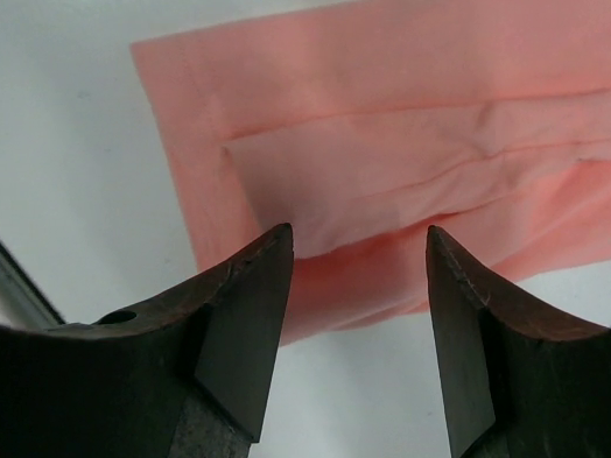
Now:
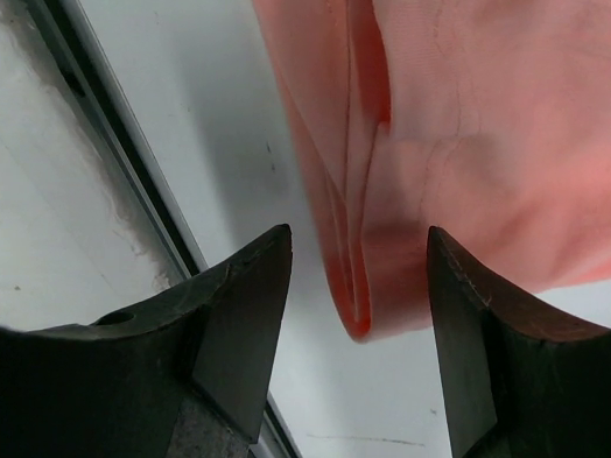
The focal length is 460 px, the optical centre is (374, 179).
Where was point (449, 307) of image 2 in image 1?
on the gripper
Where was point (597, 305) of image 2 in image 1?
hidden
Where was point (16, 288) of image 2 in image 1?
out of view
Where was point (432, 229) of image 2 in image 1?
on the gripper
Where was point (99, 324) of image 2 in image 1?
on the gripper
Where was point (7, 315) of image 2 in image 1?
out of view
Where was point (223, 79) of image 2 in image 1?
hidden
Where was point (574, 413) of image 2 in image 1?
on the gripper
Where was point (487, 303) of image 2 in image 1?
on the gripper
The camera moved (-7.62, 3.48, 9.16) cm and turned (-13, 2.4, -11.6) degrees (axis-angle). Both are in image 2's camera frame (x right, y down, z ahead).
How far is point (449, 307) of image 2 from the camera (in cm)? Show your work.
In image 1: it moves with the camera, so can't triangulate
Depth by eye ≈ 10.2 cm
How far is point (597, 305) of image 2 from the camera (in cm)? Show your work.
In image 1: hidden, so can't triangulate
Depth by eye ≈ 24.6 cm
